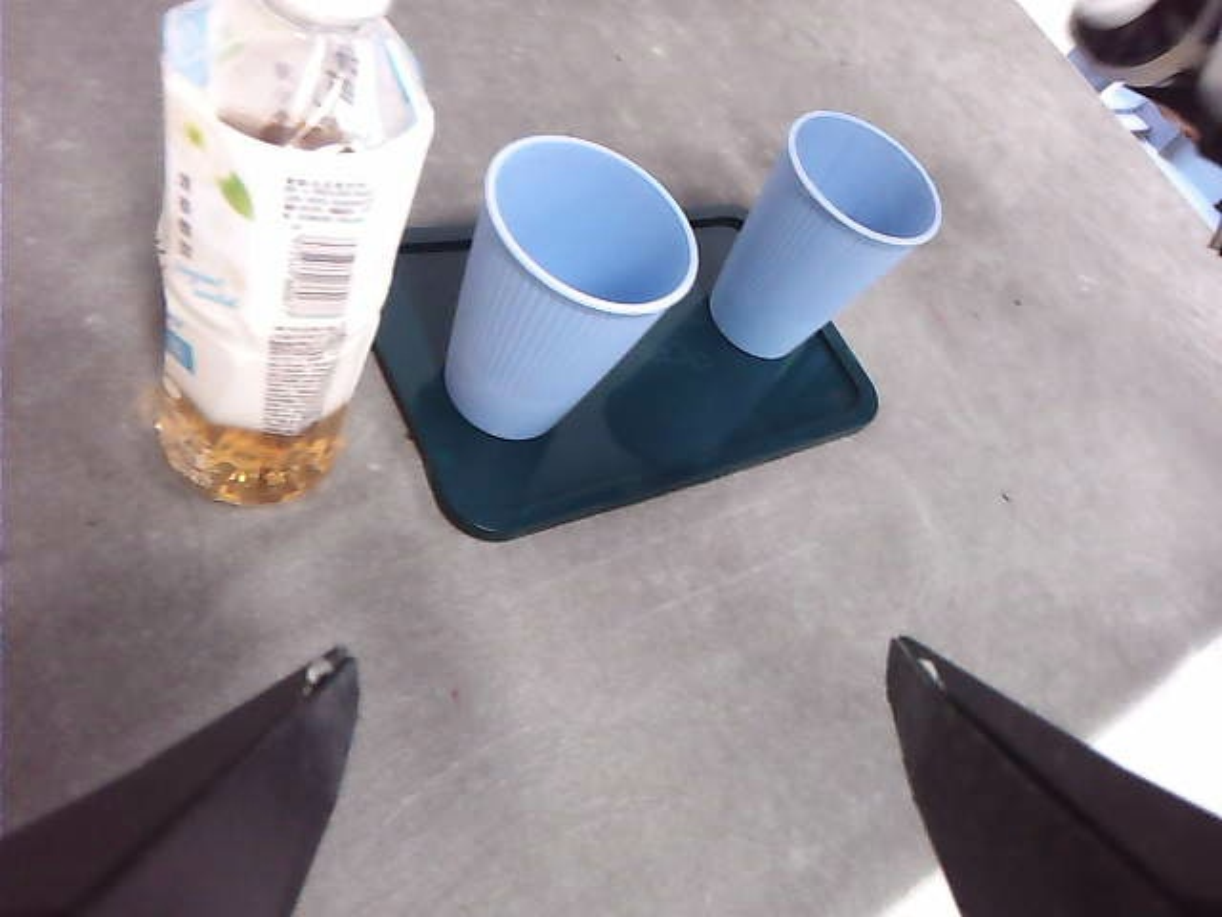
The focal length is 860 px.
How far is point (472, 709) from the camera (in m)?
0.322
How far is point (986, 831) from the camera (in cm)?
9.5
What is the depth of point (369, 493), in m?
0.348
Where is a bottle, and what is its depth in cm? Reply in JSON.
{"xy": [298, 113], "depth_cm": 20.0}
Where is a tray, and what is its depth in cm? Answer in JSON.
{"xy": [690, 411], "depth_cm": 43.7}
